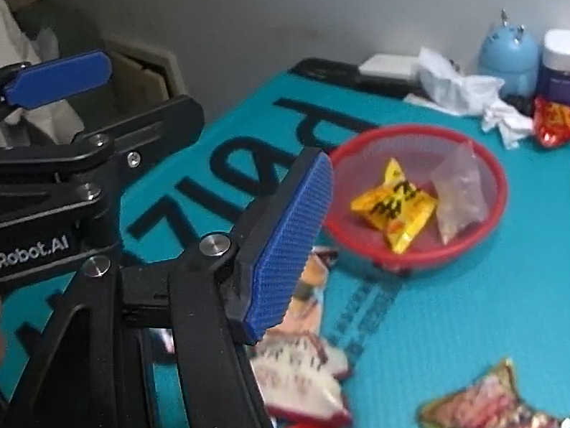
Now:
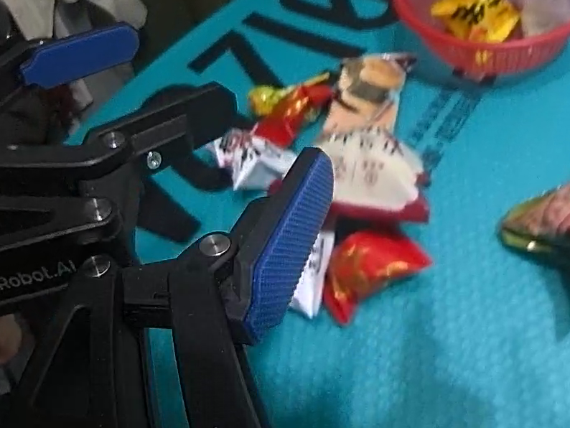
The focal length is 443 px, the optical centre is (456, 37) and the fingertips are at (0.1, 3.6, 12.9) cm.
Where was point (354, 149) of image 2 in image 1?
[285, 365]
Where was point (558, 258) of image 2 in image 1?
out of view
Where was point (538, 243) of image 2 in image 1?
out of view
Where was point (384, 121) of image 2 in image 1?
[310, 320]
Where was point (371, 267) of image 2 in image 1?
out of view
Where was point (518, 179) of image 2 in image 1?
[434, 372]
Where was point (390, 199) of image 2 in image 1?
[320, 409]
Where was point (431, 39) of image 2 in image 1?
[351, 231]
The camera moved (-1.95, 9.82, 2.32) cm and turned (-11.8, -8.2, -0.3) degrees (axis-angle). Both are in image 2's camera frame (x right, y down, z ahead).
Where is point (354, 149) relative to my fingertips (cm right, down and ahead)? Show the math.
Match in image 1: (285, 365)
Lens distortion: too large to triangulate
Depth by eye ≈ 24.1 cm
Right of the camera ≈ -5.8 cm
Down from the camera ≈ 6.3 cm
Offset = (right, down, depth) - fingertips = (-5.8, 6.3, 24.1) - (0.1, 3.6, 12.9) = (-5.9, 2.7, 11.2) cm
Between the fingers? no
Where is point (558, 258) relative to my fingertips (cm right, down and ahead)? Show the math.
Match in image 1: out of view, so can't triangulate
Depth by eye ≈ 23.0 cm
Right of the camera ≈ 6.0 cm
Down from the camera ≈ 12.9 cm
Offset = (right, down, depth) - fingertips = (6.0, 12.9, 23.0) - (0.1, 3.6, 12.9) = (5.9, 9.3, 10.1) cm
Between the fingers? no
